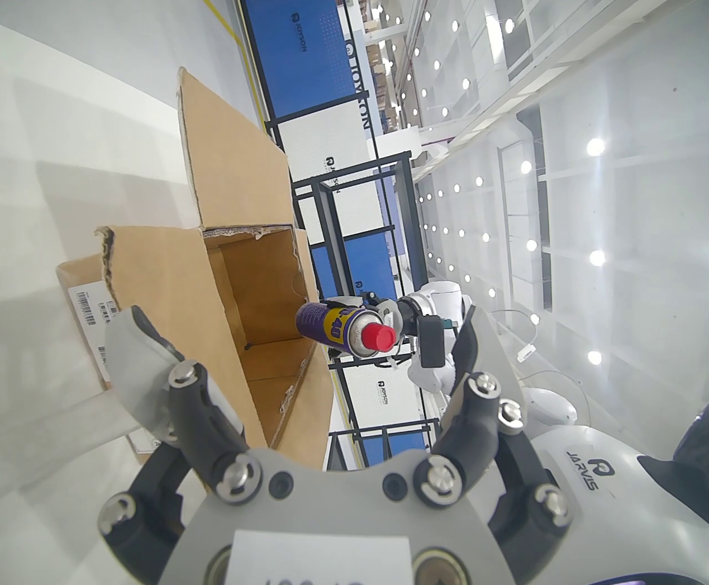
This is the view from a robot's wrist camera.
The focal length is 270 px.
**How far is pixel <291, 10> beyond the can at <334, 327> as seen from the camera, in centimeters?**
The distance from the camera to pixel <291, 10> minus the distance to the can at <334, 327> comes out to 222.7 centimeters.

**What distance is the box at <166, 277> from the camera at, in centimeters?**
The camera is separated from the box at <166, 277> by 15.2 centimeters.

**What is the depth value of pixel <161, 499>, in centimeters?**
The distance between the camera and pixel <161, 499> comes out to 6.9 centimeters.

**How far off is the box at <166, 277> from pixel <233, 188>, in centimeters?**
Taking depth into account, pixel <233, 188> and the box at <166, 277> are 14.0 centimeters apart.

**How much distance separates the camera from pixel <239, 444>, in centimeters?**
Pixel <239, 444> lies at roughly 7.2 centimeters from the camera.

